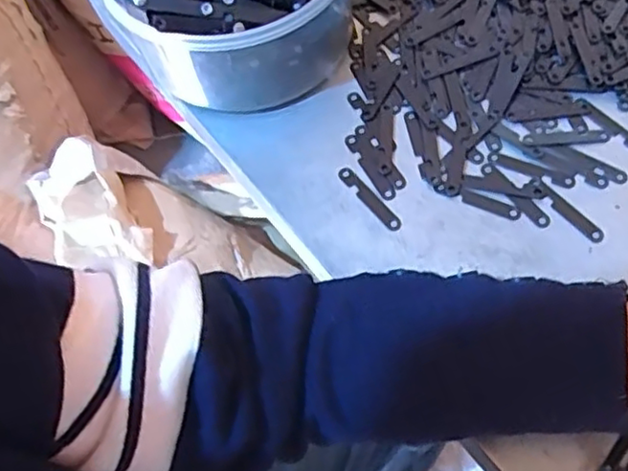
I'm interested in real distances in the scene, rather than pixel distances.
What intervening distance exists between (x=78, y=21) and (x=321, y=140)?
109.6 centimetres

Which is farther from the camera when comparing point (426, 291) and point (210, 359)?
point (426, 291)

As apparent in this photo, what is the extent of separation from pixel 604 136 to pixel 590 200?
4.7 cm

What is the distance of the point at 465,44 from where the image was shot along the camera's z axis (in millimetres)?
424

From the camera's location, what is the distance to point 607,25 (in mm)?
410

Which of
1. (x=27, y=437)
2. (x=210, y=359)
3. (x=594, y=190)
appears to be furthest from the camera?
(x=594, y=190)

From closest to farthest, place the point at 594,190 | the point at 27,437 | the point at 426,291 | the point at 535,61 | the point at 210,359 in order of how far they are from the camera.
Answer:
the point at 27,437 → the point at 210,359 → the point at 426,291 → the point at 594,190 → the point at 535,61

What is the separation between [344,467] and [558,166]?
0.30 metres

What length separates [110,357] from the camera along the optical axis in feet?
0.81

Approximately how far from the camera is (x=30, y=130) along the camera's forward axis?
1157 mm

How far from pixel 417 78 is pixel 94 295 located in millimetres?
253

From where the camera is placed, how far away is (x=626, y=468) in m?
0.29

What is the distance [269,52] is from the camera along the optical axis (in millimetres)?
382

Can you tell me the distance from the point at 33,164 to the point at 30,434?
1.05m

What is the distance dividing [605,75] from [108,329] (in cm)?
32.2

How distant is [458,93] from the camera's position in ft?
1.34

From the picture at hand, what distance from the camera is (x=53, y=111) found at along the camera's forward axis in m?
1.21

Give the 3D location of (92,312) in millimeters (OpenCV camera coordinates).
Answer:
(-80, 29, 251)

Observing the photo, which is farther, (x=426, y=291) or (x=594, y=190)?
(x=594, y=190)

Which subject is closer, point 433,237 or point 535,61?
point 433,237

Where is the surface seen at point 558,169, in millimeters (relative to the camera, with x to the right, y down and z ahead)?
(144, -38, 371)

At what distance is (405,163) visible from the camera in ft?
1.28

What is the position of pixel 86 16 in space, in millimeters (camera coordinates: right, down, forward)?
(-425, -415, 1311)
